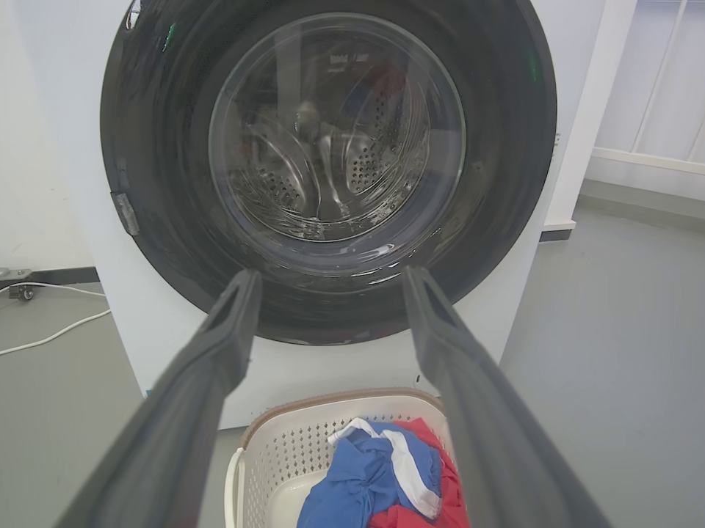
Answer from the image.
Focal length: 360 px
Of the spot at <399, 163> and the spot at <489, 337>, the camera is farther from the spot at <489, 337>.
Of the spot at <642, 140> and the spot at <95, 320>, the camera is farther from the spot at <642, 140>.
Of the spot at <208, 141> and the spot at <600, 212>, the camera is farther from the spot at <600, 212>.
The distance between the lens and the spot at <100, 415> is six hundred seventy-three millimetres.
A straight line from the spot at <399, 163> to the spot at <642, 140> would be one thousand seven hundred fourteen millimetres long.
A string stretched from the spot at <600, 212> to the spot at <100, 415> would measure one thousand eight hundred fifty-five millimetres.
